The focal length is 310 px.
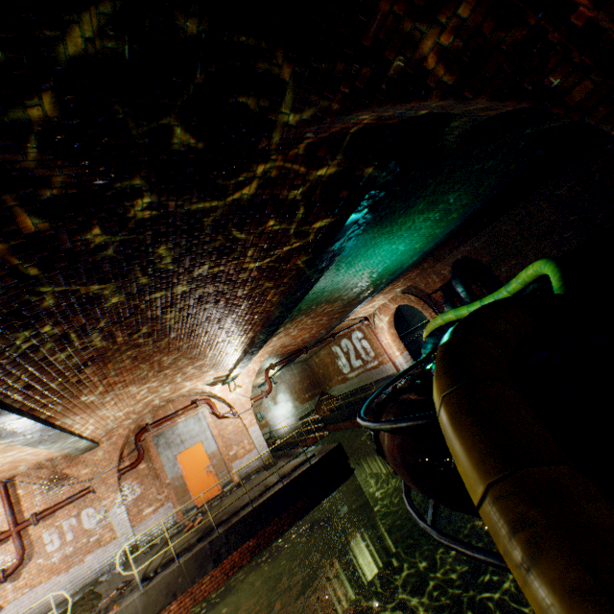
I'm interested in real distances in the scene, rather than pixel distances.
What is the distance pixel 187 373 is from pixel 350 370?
580 inches

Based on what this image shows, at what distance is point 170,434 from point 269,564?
229 inches

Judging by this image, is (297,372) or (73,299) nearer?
(73,299)

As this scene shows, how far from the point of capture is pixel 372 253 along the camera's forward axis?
8195 millimetres

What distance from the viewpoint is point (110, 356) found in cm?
530

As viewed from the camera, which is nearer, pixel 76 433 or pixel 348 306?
pixel 76 433

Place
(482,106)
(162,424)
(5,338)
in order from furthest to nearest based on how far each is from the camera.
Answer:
(162,424) → (5,338) → (482,106)

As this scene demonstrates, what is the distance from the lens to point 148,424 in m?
11.9

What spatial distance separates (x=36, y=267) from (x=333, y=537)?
40.5 ft

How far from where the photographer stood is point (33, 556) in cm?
950

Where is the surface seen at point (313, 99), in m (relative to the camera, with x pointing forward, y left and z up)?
(2.44, -0.05, 1.65)

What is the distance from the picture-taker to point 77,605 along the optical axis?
9102 millimetres

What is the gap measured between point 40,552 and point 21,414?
29.3ft

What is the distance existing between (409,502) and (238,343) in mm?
5931

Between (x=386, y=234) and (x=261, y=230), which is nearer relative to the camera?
(x=261, y=230)

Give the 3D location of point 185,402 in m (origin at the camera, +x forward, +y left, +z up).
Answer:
(13.01, 5.14, -4.04)

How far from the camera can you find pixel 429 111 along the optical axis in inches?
114

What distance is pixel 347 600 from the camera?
10305 millimetres

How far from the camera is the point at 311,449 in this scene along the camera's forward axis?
46.9ft

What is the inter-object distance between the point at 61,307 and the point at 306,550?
36.8 feet

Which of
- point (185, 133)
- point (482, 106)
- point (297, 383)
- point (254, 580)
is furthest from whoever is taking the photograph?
point (297, 383)

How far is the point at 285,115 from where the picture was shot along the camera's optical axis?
2.54 metres

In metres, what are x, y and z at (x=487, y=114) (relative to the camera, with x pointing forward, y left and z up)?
(3.55, -2.09, 2.22)
